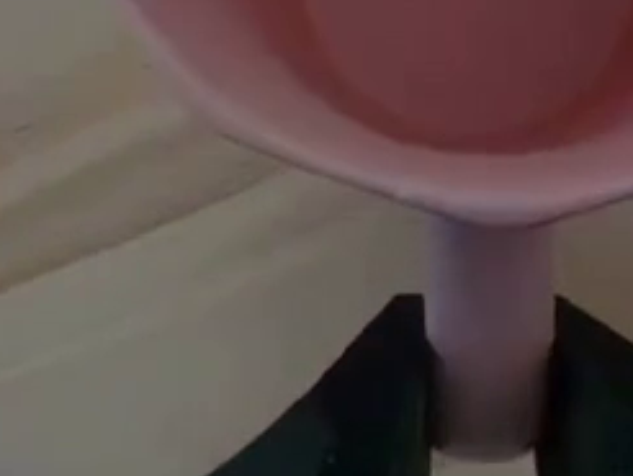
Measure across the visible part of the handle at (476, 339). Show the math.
Physical size ≈ 1.3 cm
Endpoints: (427, 336), (548, 345)
Apparent size = √((548 − 427)² + (345 − 336)²) = 121 px
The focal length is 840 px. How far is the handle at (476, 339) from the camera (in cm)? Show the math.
Depth = focal length × physical size ÷ apparent size = 840 × 1.3 ÷ 121 = 9.0 cm
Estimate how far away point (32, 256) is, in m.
0.178
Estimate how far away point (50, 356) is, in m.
0.178
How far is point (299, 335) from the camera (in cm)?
17.4
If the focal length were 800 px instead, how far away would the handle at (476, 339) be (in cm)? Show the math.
Depth = focal length × physical size ÷ apparent size = 800 × 1.3 ÷ 121 = 8.6 cm
